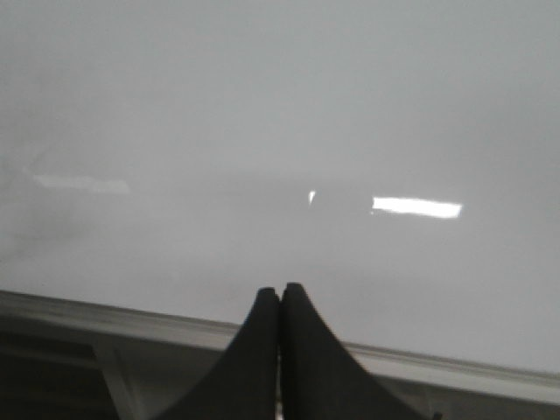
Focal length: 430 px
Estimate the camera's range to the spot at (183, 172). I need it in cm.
30.2 cm.
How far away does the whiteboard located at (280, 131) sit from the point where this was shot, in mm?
289 mm.
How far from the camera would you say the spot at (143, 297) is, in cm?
31.1 cm.
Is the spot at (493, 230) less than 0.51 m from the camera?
Yep.
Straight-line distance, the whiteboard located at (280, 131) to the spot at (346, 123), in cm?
4.4 cm.
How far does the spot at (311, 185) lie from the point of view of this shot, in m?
0.287 m.
